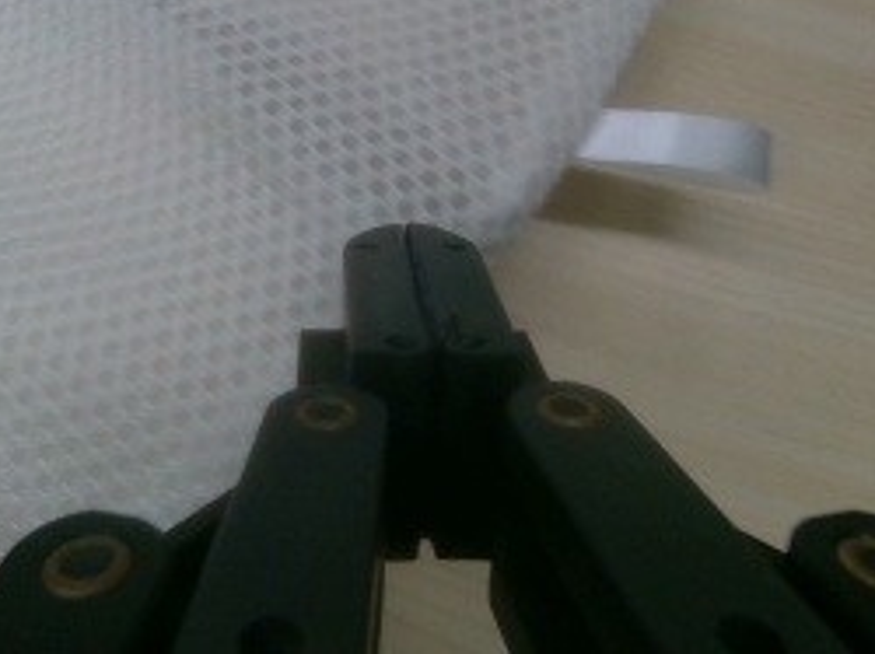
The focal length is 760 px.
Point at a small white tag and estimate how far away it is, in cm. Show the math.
Pixel: (673, 145)
Edges: (671, 176), (681, 113)
Size in the image = sqrt((681 - 671)^2 + (176 - 113)^2) = 64 px
Real size ≈ 1.3 cm
Distance from the camera = focal length * real size / size in the image = 760 * 1.3 / 64 = 15.4 cm
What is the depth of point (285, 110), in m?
0.145
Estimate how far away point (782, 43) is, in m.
0.166
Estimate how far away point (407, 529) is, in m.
0.081
